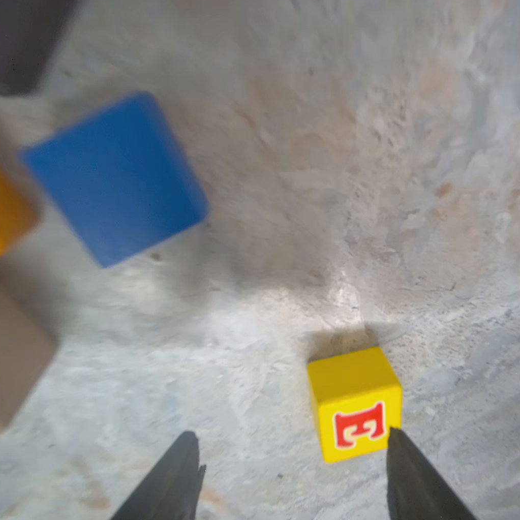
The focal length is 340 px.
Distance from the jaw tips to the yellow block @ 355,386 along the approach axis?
2.1cm
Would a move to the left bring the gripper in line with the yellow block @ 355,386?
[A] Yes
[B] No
[B]
